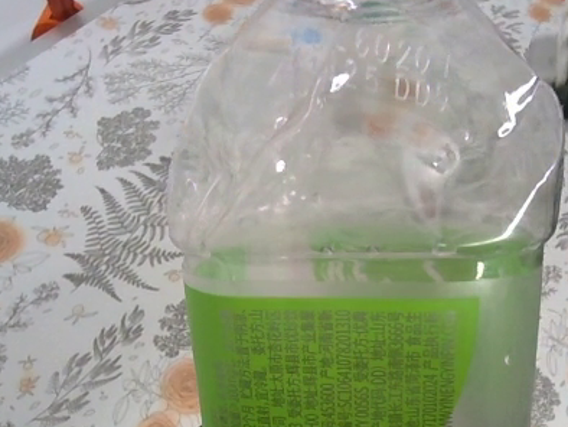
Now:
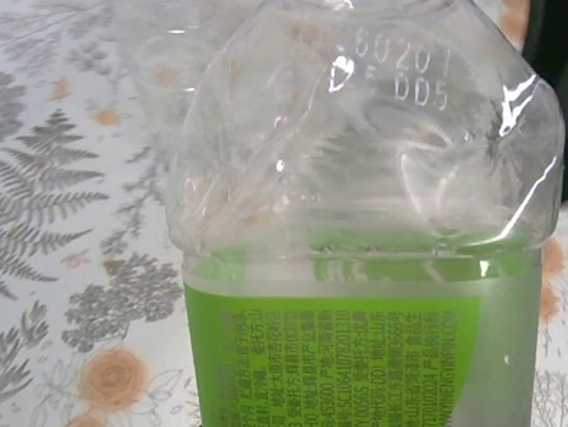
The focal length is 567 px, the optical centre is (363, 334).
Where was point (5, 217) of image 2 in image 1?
[123, 229]
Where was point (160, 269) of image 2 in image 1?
hidden
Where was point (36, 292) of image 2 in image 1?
[138, 297]
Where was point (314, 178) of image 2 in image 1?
moved
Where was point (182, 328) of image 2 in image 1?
hidden
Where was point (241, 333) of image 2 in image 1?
moved
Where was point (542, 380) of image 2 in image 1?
out of view
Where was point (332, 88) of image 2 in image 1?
moved
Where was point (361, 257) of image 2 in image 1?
moved
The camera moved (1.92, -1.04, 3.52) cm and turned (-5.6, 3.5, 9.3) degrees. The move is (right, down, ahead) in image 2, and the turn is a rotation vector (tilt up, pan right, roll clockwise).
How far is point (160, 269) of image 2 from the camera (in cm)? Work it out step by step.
In image 1: hidden, so can't triangulate
Depth by eye ≈ 39.9 cm
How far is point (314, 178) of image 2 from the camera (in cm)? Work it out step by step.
In image 1: it moved, so can't triangulate
Depth by eye ≈ 6.7 cm
